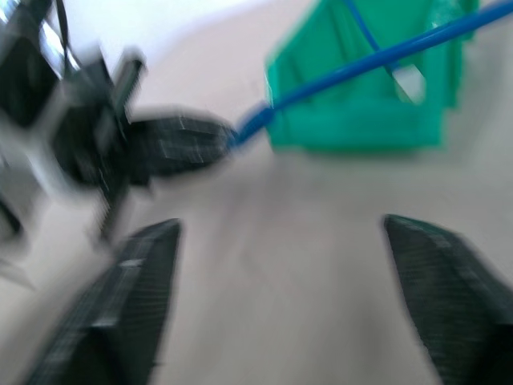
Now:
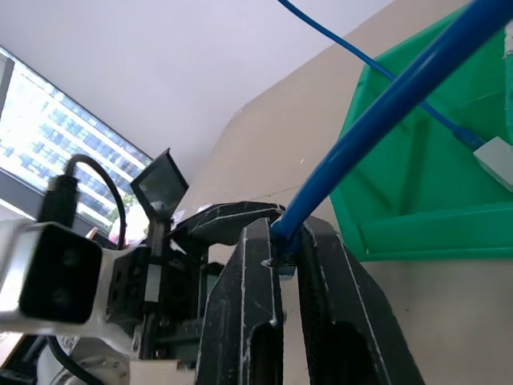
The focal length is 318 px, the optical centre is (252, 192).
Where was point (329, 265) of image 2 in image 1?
on the gripper
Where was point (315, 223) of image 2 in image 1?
on the gripper
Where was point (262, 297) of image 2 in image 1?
on the gripper
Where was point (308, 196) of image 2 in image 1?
on the gripper
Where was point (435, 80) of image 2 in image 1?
on the gripper
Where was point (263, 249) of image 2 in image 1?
on the gripper
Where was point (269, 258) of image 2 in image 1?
on the gripper
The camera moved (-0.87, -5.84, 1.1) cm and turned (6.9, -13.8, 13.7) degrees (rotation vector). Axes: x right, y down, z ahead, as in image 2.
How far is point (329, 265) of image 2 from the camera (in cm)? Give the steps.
Same point in image 1: it moves with the camera, so can't triangulate
Depth by eye: about 6.9 cm
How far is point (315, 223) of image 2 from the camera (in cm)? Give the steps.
Same point in image 1: it moves with the camera, so can't triangulate
Depth by eye: about 8.6 cm
